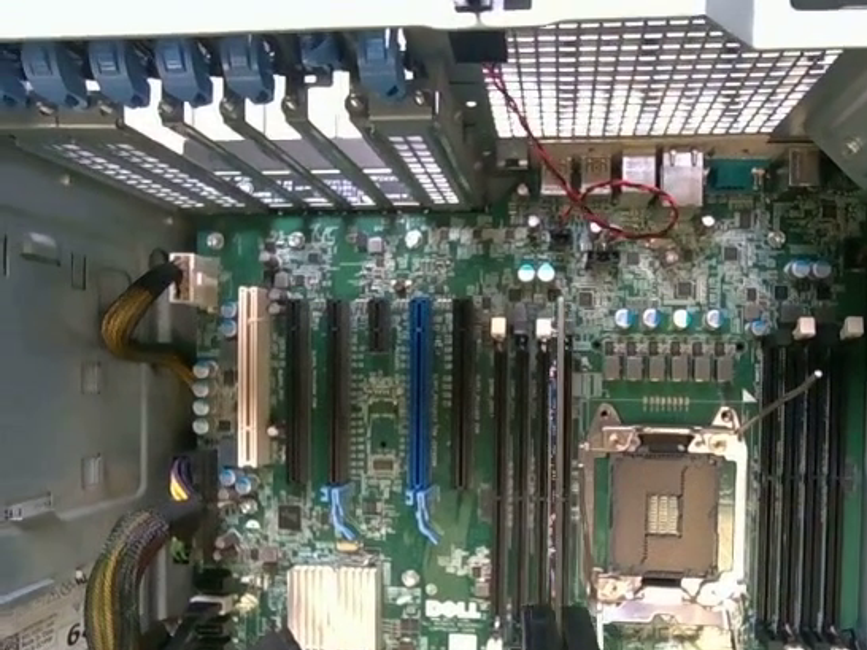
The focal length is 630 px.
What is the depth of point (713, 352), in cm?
29.3
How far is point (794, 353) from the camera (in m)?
0.28
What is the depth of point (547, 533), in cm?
30.0
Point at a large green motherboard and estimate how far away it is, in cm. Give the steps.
Location: (464, 374)
Edge pixels: (221, 465), (860, 436)
Size in pixels = √((860 − 221)² + (465 − 436)²) = 640 px
True size ≈ 30.8 cm
Depth = focal length × true size / size in pixels = 630 × 30.8 / 640 = 30.3 cm
